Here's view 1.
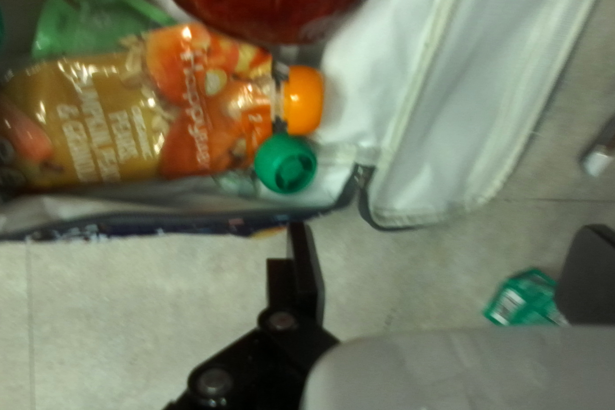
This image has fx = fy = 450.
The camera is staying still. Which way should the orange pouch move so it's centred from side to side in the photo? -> right
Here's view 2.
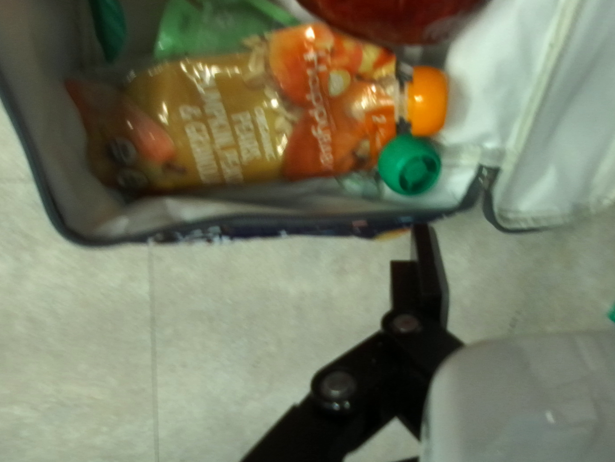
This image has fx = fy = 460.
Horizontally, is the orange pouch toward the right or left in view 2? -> left
